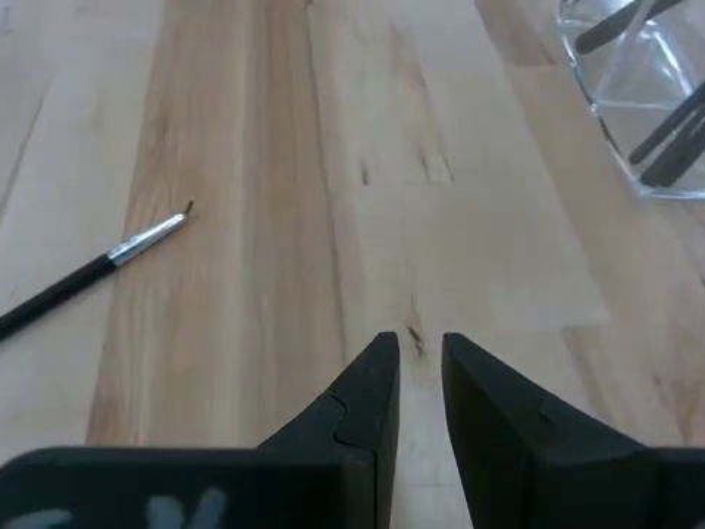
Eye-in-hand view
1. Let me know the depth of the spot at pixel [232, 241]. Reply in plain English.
The distance between the lens and the spot at pixel [232, 241] is 179 millimetres.
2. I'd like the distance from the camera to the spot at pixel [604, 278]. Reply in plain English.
The spot at pixel [604, 278] is at a depth of 177 millimetres.
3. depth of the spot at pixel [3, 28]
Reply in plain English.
The camera is separated from the spot at pixel [3, 28] by 242 millimetres.
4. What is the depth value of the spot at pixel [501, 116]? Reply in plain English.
Seen from the camera, the spot at pixel [501, 116] lies at a depth of 224 millimetres.
